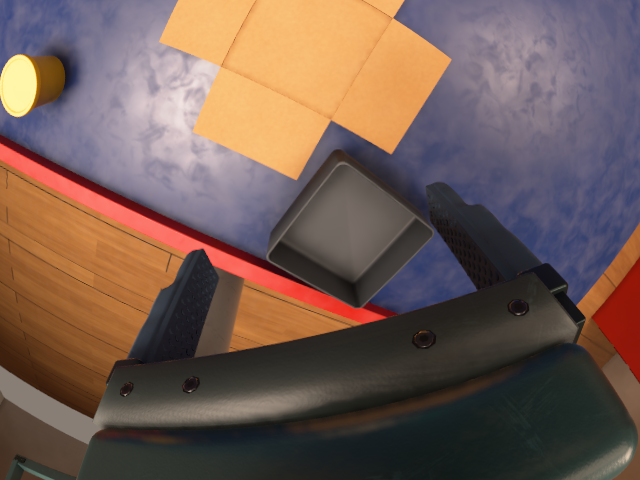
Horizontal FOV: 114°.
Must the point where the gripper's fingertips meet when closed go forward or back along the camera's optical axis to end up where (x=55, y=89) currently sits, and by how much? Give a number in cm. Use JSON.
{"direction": "forward", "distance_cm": 14.7}

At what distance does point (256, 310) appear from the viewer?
5.242 feet

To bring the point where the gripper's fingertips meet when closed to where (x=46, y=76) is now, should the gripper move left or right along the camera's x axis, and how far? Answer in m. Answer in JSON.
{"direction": "left", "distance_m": 0.353}

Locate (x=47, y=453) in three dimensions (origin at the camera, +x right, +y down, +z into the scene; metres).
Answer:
(-3.422, 2.681, 2.330)

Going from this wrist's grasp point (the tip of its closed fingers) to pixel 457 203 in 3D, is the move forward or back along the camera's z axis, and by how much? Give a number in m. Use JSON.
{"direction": "back", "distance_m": 0.033}

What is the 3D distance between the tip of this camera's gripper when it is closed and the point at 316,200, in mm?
281

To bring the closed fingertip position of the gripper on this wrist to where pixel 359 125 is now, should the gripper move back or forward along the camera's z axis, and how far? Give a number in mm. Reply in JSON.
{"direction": "forward", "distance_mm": 224}

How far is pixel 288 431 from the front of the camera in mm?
48

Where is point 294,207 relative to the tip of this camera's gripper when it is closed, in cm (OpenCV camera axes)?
(-3.0, -3.8, 25.1)

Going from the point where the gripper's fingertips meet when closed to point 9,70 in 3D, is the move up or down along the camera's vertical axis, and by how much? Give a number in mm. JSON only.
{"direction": "up", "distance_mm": 219}

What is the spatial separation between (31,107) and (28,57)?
6.7 centimetres

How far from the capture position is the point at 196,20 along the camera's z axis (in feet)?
0.977

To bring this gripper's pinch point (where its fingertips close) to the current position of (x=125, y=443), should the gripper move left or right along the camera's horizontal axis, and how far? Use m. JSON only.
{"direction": "left", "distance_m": 0.039}

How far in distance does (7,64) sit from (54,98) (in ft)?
0.312

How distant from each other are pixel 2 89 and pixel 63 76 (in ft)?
0.315

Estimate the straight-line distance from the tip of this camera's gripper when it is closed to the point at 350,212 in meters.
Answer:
0.293

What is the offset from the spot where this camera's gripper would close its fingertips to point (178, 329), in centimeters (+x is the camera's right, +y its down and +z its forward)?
(-5.2, 3.7, -4.1)

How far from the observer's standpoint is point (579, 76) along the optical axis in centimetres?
33.6

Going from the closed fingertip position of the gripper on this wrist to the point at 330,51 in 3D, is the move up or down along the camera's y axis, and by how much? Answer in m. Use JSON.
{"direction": "up", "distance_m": 0.218}

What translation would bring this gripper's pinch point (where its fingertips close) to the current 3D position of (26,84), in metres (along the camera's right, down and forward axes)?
(-0.370, -0.194, 0.097)
